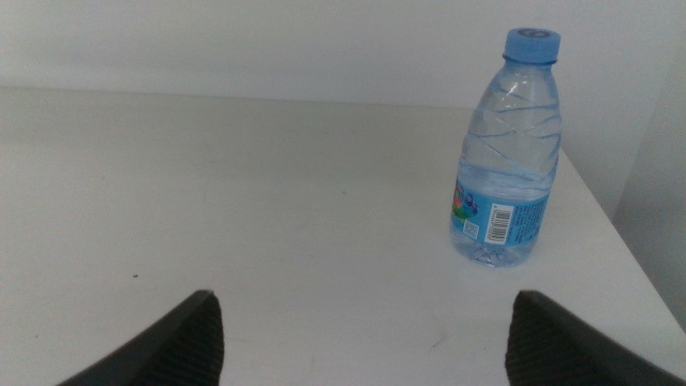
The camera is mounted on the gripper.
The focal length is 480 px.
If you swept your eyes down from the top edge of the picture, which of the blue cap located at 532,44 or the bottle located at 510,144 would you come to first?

the blue cap

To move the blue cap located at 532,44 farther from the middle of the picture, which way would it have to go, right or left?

right

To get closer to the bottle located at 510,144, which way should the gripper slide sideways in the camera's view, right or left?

right

